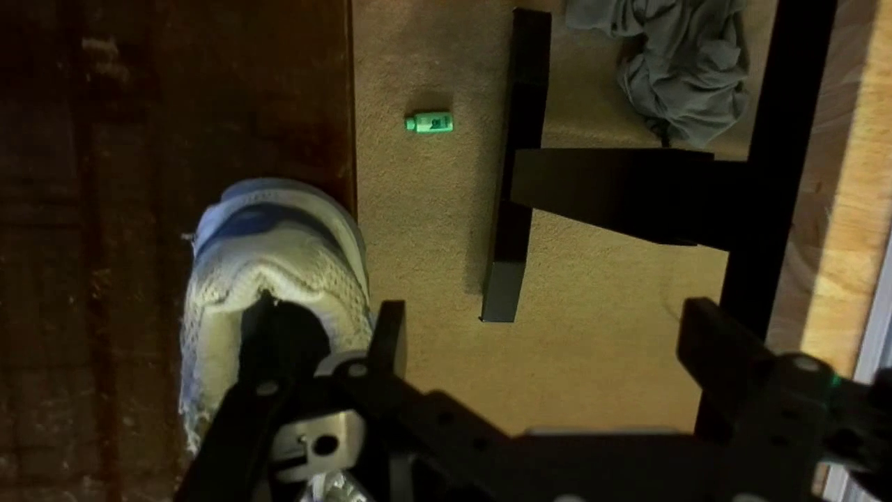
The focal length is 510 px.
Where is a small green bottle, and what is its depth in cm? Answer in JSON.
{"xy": [428, 123], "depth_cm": 105.0}
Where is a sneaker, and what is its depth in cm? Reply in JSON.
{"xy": [277, 239], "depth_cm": 20.9}
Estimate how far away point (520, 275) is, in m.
1.052
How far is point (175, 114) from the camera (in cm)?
27.0
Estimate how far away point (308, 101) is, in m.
0.283
